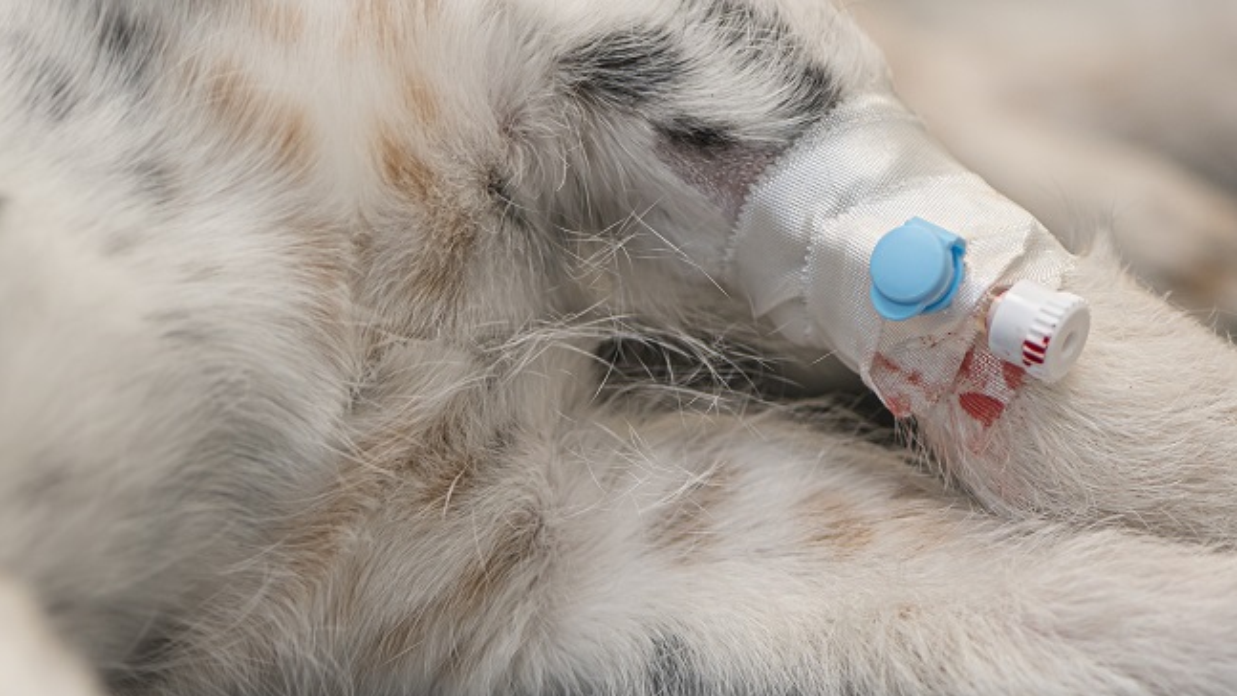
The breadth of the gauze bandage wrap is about 1.0 inches.
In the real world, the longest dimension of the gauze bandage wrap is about 1.5 inches.
